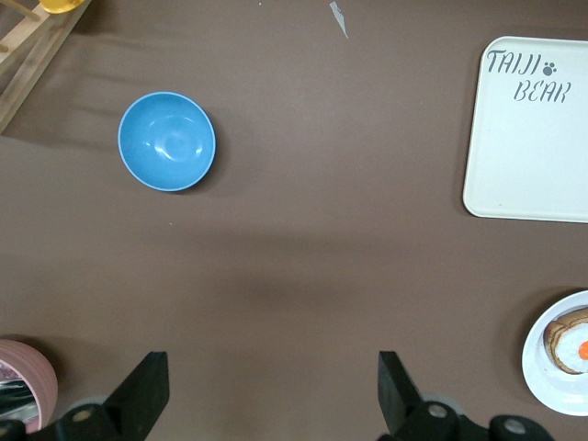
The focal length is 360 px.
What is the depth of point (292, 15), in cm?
51.0
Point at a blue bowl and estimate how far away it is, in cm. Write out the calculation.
Pixel: (166, 133)
Endpoints: (167, 92), (167, 190)
Size in the image = 190 - 92 = 98 px
True size ≈ 13.5 cm
Depth = focal length × true size / size in the image = 360 × 13.5 / 98 = 49.6 cm
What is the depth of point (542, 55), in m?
0.52
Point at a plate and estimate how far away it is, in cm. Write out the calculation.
Pixel: (527, 160)
Endpoints: (524, 219), (534, 39)
Size in the image = √((534 - 524)² + (219 - 39)²) = 180 px
True size ≈ 26.7 cm
Depth = focal length × true size / size in the image = 360 × 26.7 / 180 = 53.4 cm
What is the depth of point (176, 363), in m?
0.60
